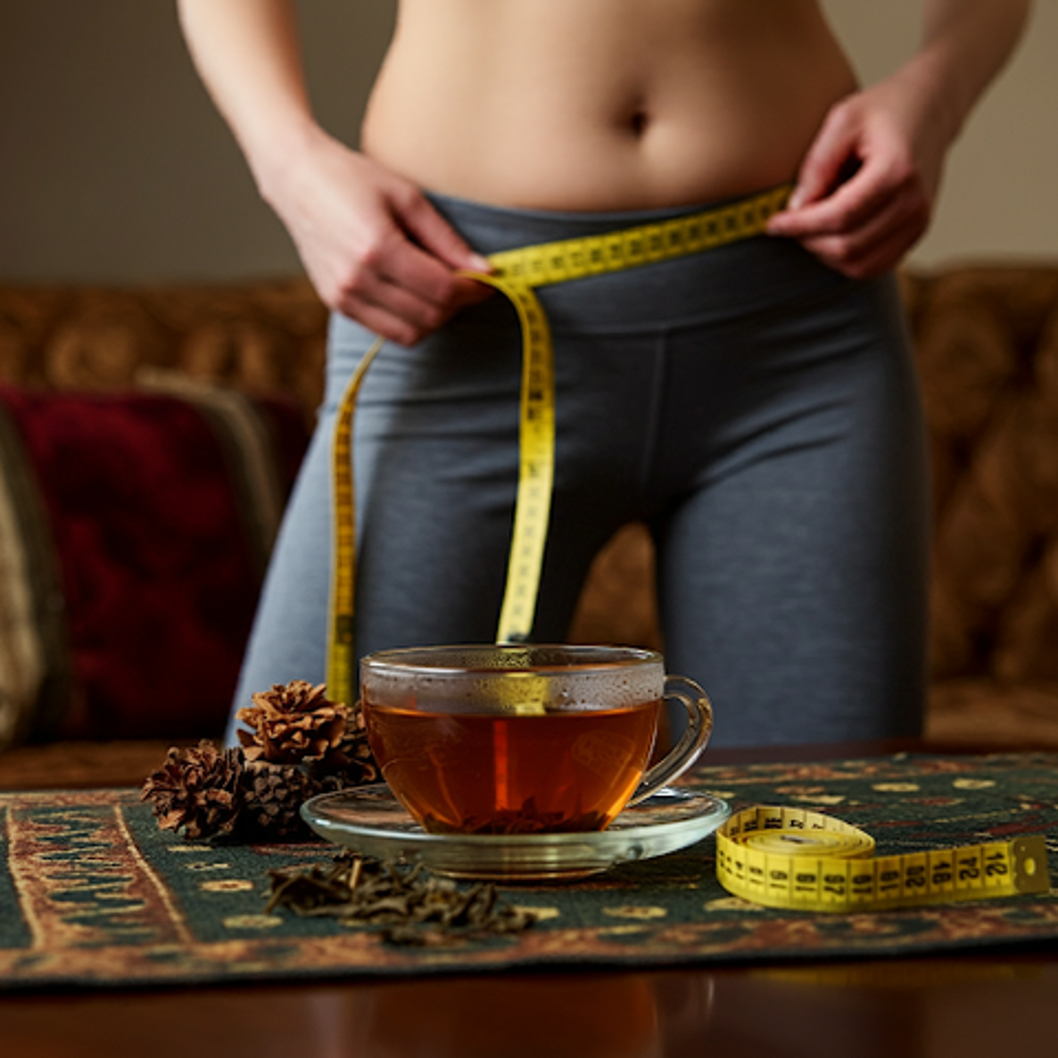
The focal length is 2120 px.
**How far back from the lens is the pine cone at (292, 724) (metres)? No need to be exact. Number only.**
0.85

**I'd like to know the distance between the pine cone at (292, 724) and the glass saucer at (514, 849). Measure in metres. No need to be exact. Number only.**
0.15

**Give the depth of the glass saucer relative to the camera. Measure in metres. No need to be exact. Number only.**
0.74

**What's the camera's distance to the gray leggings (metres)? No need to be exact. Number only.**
1.17

